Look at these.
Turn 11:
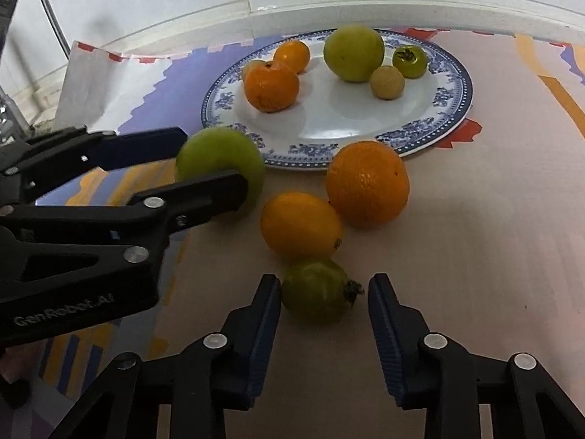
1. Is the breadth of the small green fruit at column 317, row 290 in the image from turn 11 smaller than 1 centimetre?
no
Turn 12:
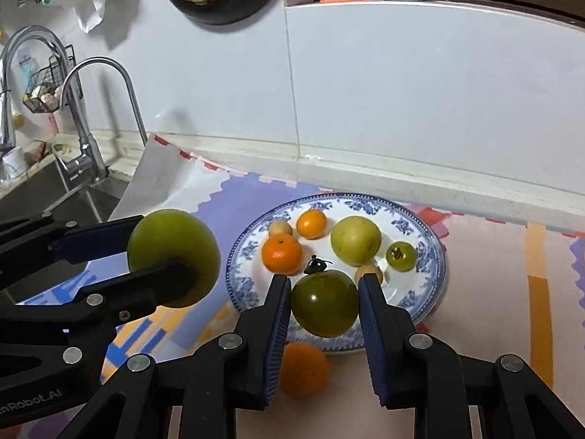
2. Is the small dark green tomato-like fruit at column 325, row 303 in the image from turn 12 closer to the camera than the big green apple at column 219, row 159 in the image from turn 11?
yes
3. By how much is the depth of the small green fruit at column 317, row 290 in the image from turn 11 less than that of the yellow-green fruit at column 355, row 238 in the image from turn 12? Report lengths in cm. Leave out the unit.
17.3
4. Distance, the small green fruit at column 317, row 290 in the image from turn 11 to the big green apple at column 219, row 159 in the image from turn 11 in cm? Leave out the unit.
7.6
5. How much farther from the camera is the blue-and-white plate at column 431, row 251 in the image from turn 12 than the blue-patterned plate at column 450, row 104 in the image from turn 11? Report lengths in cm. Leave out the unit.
10.4
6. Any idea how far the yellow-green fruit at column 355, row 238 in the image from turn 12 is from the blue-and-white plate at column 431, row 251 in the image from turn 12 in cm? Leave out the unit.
8.2
